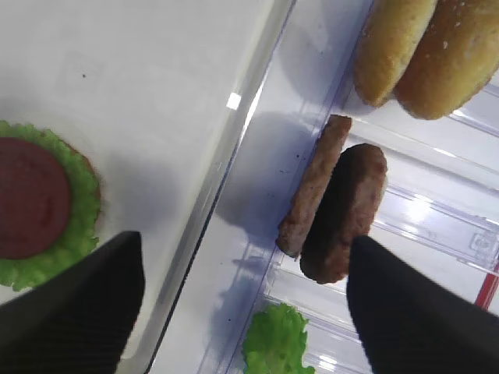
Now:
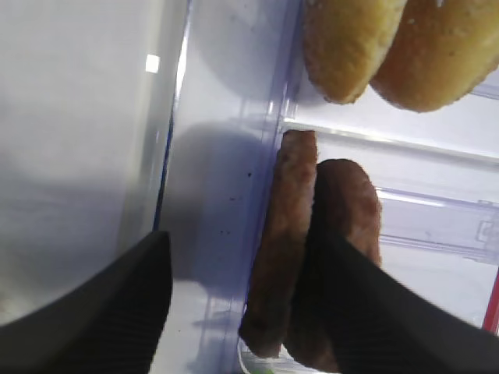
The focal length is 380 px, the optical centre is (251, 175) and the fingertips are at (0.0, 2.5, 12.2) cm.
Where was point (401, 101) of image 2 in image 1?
[415, 109]
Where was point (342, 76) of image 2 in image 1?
[376, 82]
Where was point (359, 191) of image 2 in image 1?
[376, 156]
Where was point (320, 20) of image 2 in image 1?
[367, 45]
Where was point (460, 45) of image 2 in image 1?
[455, 73]
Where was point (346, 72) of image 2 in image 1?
[378, 79]
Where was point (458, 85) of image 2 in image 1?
[452, 100]
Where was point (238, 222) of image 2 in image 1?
[282, 190]
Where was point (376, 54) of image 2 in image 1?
[399, 68]
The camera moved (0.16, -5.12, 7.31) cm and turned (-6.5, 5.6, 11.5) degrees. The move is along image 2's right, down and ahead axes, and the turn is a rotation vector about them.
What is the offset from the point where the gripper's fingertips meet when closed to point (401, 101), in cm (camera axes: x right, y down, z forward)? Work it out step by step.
In image 1: (415, 109)
Lens distortion: small
Without the rotation = (415, 109) rotated by (6.5, -5.6, -11.5) degrees = (357, 39)
Shift in y = 39 − 101 = -62 px
Pixels from centre = 39 − 175 = -136 px
Depth = (focal length × move down − pixels from centre × move ahead) ÷ shift = (380 × (-5.12) − (-136) × 7.31) ÷ (-62) = (-1945.6 − (-994.16)) ÷ (-62) = -951.44 ÷ (-62) = 15.3 cm
Right of the camera = (x − centre x) × depth ÷ focal length = (401 − 251) × 15.3 ÷ 380 = 6.0 cm
Down from the camera = (y − centre y) × depth ÷ focal length = (101 − 175) × 15.3 ÷ 380 = -3.0 cm
From the fingertips = (right, down, depth) − fingertips = (6.0, -3.0, 15.3) − (0.0, 2.5, 12.2) = (6.0, -5.5, 3.1) cm
Would the fingertips close on that exact spot? no
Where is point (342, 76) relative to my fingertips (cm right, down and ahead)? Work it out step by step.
In image 1: (376, 82)
Lens distortion: small
Without the rotation = (376, 82) rotated by (6.5, -5.6, -11.5) degrees = (315, 18)
Shift in y = 18 − 76 = -58 px
Pixels from centre = 18 − 175 = -157 px
Depth = (focal length × move down − pixels from centre × move ahead) ÷ shift = (380 × (-5.12) − (-157) × 7.31) ÷ (-58) = (-1945.6 − (-1147.67)) ÷ (-58) = -797.93 ÷ (-58) = 13.8 cm
Right of the camera = (x − centre x) × depth ÷ focal length = (342 − 251) × 13.8 ÷ 380 = 3.3 cm
Down from the camera = (y − centre y) × depth ÷ focal length = (76 − 175) × 13.8 ÷ 380 = -3.6 cm
From the fingertips = (right, down, depth) − fingertips = (3.3, -3.6, 13.8) − (0.0, 2.5, 12.2) = (3.3, -6.1, 1.6) cm
Would the fingertips close on that exact spot? no
